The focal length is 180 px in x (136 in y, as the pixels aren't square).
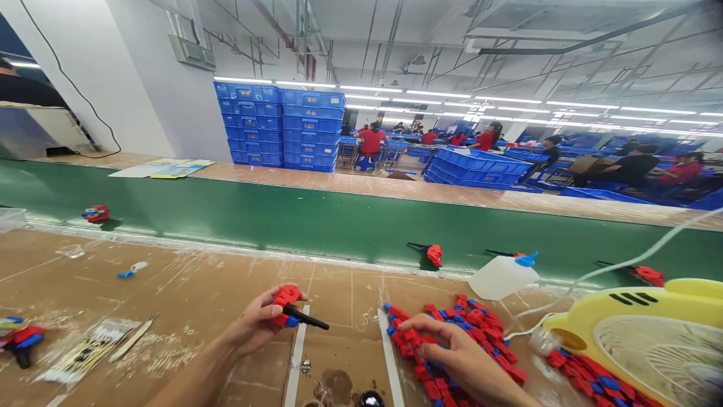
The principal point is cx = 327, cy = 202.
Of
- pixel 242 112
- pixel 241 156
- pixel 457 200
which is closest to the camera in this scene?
pixel 457 200

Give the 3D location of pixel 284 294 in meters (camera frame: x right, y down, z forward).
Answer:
(-0.074, 0.212, 0.307)

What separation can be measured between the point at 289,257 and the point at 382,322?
0.309m

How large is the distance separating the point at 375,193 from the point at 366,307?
81.1 centimetres

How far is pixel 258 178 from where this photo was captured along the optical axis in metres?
1.181

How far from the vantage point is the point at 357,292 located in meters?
0.451

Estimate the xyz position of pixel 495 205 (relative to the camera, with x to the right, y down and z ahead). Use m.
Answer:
(1.061, 0.028, 1.110)

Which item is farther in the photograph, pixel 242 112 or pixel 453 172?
pixel 453 172

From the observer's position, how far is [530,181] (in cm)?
478.0

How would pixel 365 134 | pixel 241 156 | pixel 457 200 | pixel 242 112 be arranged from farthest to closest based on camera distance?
pixel 365 134 → pixel 241 156 → pixel 242 112 → pixel 457 200

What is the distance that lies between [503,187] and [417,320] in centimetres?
199.1

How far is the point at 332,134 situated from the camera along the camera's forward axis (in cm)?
129.5

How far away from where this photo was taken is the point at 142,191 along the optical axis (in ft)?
4.949

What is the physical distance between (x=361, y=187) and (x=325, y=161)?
0.486m

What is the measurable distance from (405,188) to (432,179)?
0.864 m

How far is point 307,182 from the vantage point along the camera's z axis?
1.164 m

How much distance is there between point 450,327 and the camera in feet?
0.870

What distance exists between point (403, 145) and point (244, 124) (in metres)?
3.039

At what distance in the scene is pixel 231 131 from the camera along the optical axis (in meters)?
1.307

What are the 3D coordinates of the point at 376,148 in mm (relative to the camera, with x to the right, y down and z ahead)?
(969, -1397, 3454)

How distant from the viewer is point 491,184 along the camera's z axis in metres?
1.491

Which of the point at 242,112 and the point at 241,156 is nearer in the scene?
the point at 242,112
